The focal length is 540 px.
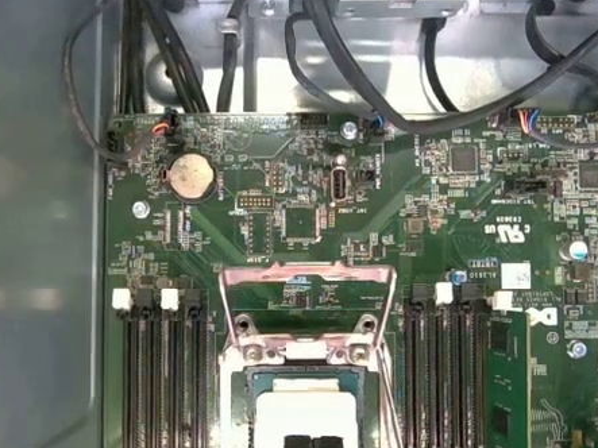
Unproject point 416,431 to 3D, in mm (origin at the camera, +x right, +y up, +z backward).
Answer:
(51, -91, -231)

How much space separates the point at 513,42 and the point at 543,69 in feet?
0.064

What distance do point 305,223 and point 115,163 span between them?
9.1 cm

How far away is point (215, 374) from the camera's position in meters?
0.233

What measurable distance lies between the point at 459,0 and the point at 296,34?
111 millimetres

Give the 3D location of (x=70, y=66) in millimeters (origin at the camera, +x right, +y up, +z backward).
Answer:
(-89, 61, -208)

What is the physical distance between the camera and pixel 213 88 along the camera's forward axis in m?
0.264

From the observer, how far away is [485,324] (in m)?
0.230

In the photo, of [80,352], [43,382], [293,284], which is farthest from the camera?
[293,284]

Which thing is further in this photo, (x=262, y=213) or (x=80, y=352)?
(x=262, y=213)

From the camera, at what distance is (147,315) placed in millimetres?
226

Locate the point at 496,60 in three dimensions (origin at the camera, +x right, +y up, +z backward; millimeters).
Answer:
(95, 79, -265)

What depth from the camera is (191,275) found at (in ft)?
0.782

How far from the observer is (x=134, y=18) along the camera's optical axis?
0.864 feet

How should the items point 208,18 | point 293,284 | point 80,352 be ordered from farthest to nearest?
point 208,18, point 293,284, point 80,352

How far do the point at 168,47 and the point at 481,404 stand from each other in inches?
8.57

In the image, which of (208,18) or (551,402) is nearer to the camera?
(551,402)

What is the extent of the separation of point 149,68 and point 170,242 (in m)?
0.089

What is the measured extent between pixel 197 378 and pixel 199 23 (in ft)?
0.562

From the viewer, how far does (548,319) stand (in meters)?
0.239

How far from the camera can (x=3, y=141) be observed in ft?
0.518

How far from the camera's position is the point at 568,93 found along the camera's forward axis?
0.850 ft
